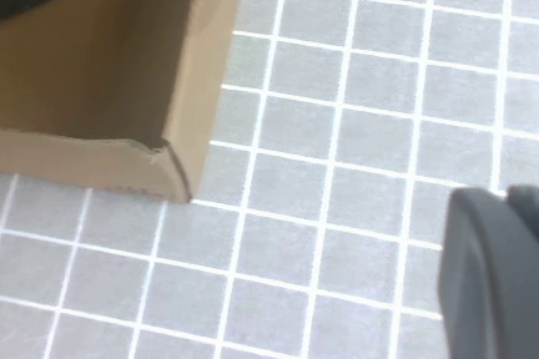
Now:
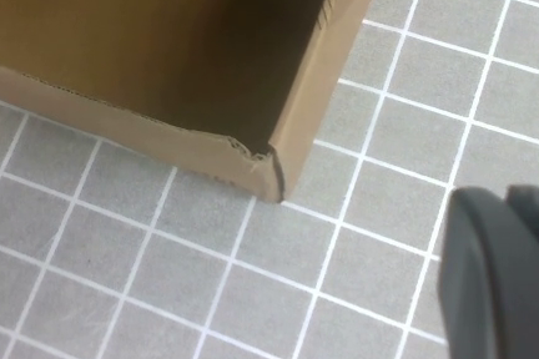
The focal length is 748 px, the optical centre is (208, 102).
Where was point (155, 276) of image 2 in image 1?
[85, 285]
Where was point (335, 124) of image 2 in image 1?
[226, 125]
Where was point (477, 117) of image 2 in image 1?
[345, 101]
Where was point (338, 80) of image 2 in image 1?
[222, 85]
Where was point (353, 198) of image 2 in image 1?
[252, 187]
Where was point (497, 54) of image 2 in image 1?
[353, 45]
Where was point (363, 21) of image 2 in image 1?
[237, 32]
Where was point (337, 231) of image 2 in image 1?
[242, 217]
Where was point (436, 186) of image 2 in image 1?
[319, 164]
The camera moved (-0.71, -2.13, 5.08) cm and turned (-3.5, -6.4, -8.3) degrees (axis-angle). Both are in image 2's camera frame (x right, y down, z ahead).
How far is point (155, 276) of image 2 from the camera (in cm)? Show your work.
Same point in image 1: (85, 285)
Lens distortion: small
Corrected for the turn = (85, 285) rotated by (3.5, 6.4, 8.3) degrees = (149, 222)
Shift in y = 222 − 276 = -54 px
Pixels from centre = 222 − 102 = 120 px
Depth = (focal length × move down − pixels from centre × move ahead) ÷ shift = (748 × (-2.13) − 120 × 5.08) ÷ (-54) = (-1593.24 − 609.6) ÷ (-54) = -2202.84 ÷ (-54) = 40.8 cm
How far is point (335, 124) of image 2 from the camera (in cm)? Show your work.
Same point in image 1: (226, 125)
Lens distortion: small
Corrected for the turn = (226, 125) rotated by (3.5, 6.4, 8.3) degrees = (310, 88)
Shift in y = 88 − 124 = -36 px
Pixels from centre = 88 − 102 = -14 px
Depth = (focal length × move down − pixels from centre × move ahead) ÷ shift = (748 × (-2.13) − (-14) × 5.08) ÷ (-36) = (-1593.24 − (-71.12)) ÷ (-36) = -1522.12 ÷ (-36) = 42.3 cm
